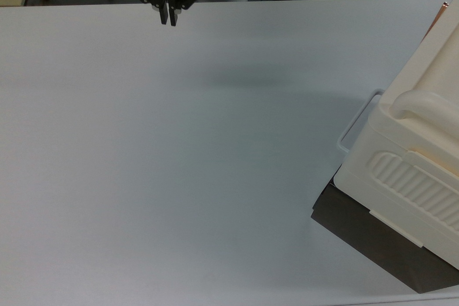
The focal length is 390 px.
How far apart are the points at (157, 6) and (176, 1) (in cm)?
3.5
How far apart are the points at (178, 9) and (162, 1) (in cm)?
2.7
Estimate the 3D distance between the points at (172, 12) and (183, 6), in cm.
2.7
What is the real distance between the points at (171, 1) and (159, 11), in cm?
4.0
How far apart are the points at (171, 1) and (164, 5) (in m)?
0.030
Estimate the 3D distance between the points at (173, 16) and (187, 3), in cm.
4.4
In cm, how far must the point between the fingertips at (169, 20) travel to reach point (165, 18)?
1.0
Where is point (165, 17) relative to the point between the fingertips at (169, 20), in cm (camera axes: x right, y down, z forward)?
-0.4, -0.4, -0.9
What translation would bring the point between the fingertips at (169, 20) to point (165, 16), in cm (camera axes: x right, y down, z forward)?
-0.4, -0.5, -1.0
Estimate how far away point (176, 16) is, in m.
0.646
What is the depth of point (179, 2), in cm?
61.8
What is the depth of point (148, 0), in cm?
61.3
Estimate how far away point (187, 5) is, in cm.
61.5
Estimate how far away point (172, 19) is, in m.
0.646
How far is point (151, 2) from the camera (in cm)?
62.3
